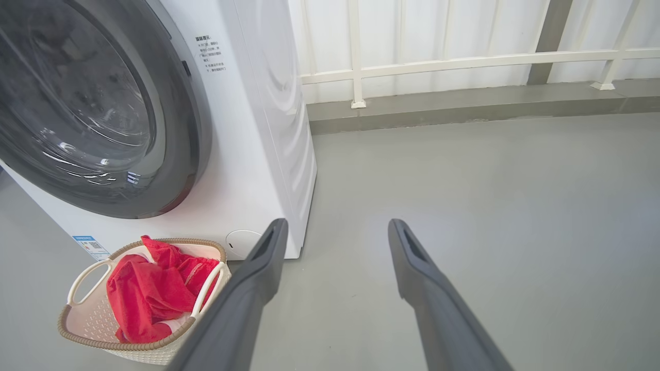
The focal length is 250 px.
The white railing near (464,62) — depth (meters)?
1.019 meters
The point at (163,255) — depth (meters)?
0.501 meters
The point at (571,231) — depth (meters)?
0.546 meters
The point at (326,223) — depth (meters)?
0.686 meters
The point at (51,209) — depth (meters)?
0.539 meters
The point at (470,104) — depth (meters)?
1.023 meters
